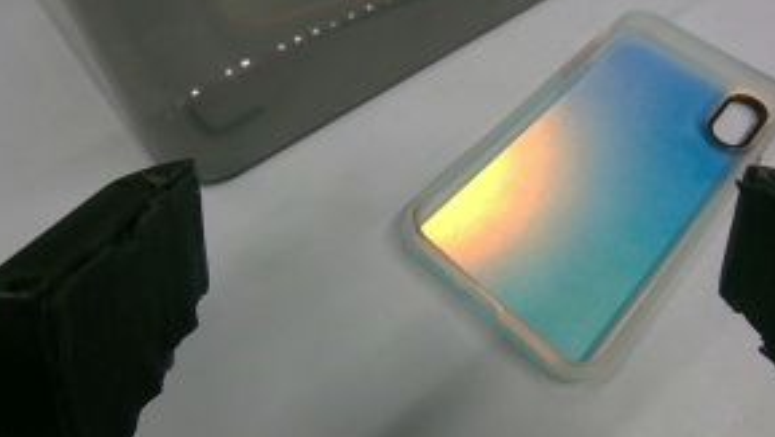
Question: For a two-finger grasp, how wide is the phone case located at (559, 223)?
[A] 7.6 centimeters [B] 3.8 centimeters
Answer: A

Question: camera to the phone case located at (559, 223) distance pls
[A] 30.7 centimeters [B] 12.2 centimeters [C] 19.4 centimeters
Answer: C

